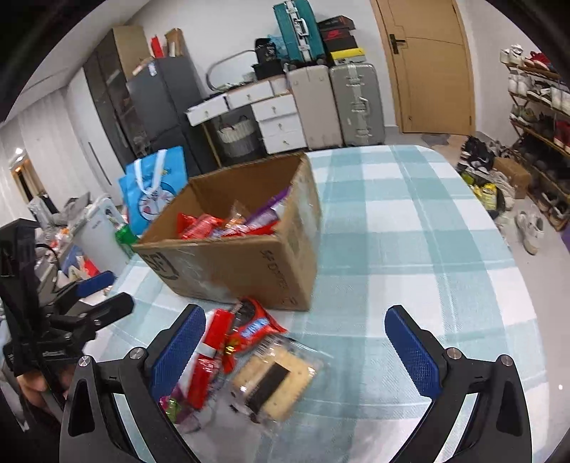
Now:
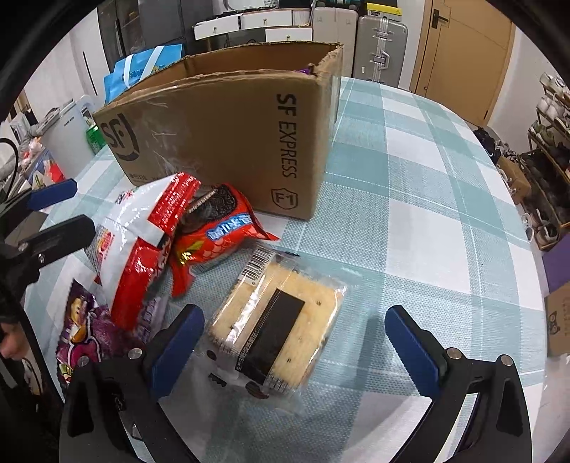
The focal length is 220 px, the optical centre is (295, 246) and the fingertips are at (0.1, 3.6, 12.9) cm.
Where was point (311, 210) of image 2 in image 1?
[309, 303]
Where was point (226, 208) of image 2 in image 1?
[250, 315]
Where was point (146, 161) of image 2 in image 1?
[184, 281]
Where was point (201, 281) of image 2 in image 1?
[241, 361]
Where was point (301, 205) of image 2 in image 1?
[300, 302]
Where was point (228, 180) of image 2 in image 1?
[248, 293]
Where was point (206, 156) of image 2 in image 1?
[228, 281]
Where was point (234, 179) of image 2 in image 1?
[252, 291]
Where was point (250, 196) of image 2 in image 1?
[266, 301]
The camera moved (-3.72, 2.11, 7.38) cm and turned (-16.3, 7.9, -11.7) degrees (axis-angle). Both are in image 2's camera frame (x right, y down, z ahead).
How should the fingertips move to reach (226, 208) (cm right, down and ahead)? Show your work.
Match in image 1: (250, 315)
Lens distortion: too large to triangulate
Estimated depth ≈ 13.9 cm
Right of the camera ≈ -4.6 cm
Down from the camera ≈ -2.5 cm
Offset = (right, down, depth) − fingertips = (-4.6, -2.5, 13.9) − (0.1, 3.6, 12.9) = (-4.7, -6.1, 1.0) cm
Would closing now pinch that exact spot? no
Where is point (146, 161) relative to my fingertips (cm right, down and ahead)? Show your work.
Match in image 1: (184, 281)
Lens distortion: too large to triangulate
Estimated depth ≈ 15.5 cm
Right of the camera ≈ -13.6 cm
Down from the camera ≈ -7.7 cm
Offset = (right, down, depth) − fingertips = (-13.6, -7.7, 15.5) − (0.1, 3.6, 12.9) = (-13.7, -11.3, 2.6) cm
Would closing now pinch that exact spot? no
